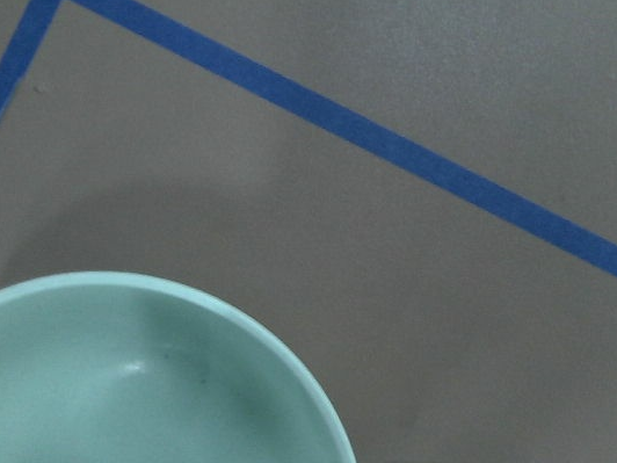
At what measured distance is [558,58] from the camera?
19.2 cm

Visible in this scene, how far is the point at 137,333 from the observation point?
17.6 cm

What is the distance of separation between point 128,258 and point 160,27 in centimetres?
8.2

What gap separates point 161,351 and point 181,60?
0.10m

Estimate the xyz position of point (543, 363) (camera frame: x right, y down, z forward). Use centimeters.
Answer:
(8.5, 4.8, 19.4)

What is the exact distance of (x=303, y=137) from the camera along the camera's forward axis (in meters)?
0.19

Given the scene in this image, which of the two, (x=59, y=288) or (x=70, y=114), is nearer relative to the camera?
(x=59, y=288)

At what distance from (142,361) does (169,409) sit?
19 millimetres

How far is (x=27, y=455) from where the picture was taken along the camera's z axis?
0.575 ft

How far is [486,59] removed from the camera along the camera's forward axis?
0.19 meters

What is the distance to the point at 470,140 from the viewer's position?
0.19 metres

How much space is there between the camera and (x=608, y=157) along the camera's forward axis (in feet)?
0.63

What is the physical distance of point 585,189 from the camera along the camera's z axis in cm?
19.3

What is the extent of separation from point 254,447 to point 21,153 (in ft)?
0.43

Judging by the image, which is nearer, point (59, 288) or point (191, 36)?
point (59, 288)

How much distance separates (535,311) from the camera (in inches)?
7.62

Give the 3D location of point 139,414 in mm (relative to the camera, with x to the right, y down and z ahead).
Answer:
(-59, 64, 183)

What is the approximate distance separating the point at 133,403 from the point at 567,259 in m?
0.16

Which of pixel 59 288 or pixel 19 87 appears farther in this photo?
pixel 19 87

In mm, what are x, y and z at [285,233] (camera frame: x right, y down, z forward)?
(-8, 1, 190)
